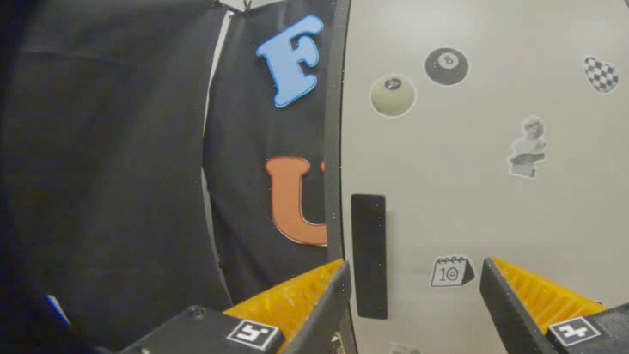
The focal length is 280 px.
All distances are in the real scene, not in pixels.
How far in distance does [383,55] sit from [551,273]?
32.8 centimetres

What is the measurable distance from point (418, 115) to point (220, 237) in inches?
42.38

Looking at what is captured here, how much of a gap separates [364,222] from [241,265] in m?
0.968

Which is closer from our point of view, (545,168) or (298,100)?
(545,168)

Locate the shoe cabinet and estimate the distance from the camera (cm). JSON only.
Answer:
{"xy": [503, 186], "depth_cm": 21.4}

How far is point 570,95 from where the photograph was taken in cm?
17.3

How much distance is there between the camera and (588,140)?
0.167 metres

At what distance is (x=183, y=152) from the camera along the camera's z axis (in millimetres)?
996

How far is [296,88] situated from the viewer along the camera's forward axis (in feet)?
3.142

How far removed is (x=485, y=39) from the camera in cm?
21.2

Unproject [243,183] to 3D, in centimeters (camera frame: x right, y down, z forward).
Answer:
(-27.9, 3.2, 105.0)

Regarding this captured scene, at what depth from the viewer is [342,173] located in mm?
289

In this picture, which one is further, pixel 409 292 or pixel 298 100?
pixel 298 100

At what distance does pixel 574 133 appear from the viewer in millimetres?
175

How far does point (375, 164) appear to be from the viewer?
0.273m

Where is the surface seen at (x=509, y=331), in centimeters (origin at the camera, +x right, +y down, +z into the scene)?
(7.2, 8.0, 7.8)

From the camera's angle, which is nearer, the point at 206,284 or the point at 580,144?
the point at 580,144

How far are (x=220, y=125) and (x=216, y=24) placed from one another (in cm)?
53.2

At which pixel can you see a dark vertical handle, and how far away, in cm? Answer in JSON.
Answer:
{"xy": [369, 255], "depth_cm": 27.8}
